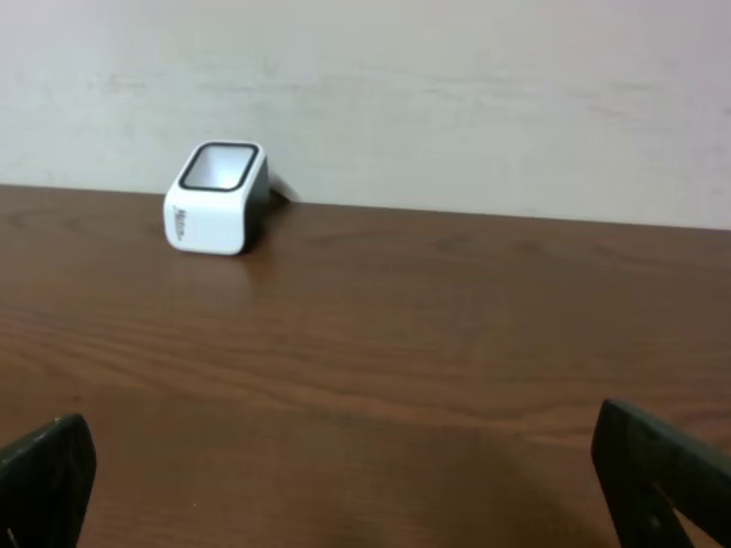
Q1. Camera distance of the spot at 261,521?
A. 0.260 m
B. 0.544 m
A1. A.

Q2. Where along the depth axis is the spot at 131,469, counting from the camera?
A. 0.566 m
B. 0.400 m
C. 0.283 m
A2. C.

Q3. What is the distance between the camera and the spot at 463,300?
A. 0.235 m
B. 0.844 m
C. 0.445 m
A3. C.

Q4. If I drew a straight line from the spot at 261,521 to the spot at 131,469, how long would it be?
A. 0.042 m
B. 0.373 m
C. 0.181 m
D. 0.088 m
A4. D.

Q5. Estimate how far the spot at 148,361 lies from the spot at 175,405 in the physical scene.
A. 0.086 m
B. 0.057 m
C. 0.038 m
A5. B.

